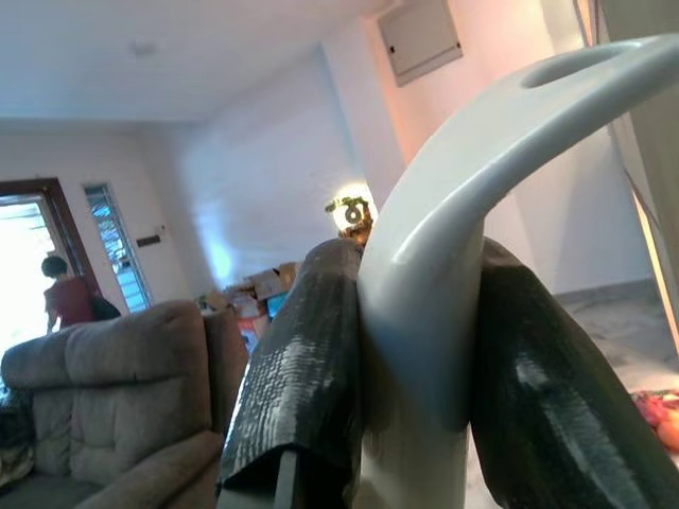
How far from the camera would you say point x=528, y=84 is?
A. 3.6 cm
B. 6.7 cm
B. 6.7 cm
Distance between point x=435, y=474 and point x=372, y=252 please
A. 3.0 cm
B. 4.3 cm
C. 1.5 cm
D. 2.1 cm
B. 4.3 cm
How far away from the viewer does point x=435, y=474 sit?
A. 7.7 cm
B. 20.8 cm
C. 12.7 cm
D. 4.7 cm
A. 7.7 cm
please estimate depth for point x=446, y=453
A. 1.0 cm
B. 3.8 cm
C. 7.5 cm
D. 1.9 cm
C. 7.5 cm
